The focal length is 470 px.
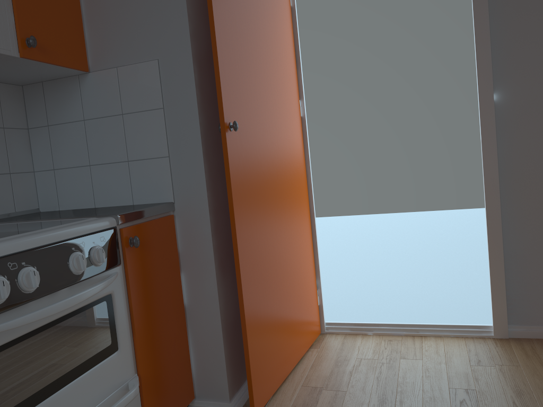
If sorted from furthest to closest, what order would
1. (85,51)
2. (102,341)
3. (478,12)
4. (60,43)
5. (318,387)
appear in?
(478,12) → (318,387) → (85,51) → (60,43) → (102,341)

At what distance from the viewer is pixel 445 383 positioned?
194cm

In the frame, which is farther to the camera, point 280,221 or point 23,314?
point 280,221

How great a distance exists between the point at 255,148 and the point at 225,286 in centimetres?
58

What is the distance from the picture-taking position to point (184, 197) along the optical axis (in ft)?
5.97

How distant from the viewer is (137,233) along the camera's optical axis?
5.21 ft

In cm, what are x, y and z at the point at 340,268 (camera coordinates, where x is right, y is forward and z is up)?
(151, 859, -128)

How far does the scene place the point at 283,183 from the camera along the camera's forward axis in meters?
2.22

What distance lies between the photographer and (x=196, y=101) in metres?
1.76

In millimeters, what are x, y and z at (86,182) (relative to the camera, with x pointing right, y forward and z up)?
(-714, 1959, 68)

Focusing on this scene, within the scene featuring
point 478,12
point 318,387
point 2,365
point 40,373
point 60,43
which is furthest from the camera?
point 478,12

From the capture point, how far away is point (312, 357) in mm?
2316

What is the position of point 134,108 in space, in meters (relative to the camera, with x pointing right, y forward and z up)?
(-0.48, 1.85, 0.35)

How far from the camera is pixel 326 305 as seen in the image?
6.54 metres

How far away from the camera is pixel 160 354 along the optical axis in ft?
5.48

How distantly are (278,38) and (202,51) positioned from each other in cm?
56

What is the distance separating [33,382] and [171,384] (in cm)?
66

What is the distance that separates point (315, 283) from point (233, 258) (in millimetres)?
738

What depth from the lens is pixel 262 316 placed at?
191 cm

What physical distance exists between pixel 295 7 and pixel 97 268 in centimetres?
178

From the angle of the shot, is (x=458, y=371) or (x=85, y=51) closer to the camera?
(x=85, y=51)

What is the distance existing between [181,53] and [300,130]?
0.91 metres

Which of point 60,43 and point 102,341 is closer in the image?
point 102,341
